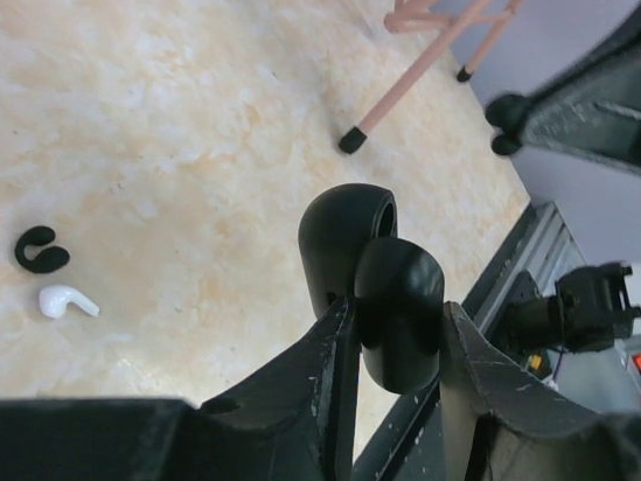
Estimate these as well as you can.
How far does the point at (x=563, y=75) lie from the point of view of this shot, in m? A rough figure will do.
0.21 m, roughly.

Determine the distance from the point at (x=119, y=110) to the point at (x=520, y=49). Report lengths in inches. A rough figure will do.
I'd say 24 in.

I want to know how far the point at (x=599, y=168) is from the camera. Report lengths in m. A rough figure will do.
Roughly 0.75 m from the viewpoint.

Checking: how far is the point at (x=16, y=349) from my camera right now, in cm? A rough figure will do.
The camera is 29 cm from the point at (x=16, y=349).

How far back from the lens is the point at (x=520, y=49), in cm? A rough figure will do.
Its depth is about 73 cm.

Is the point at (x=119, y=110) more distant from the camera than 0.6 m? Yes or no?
no

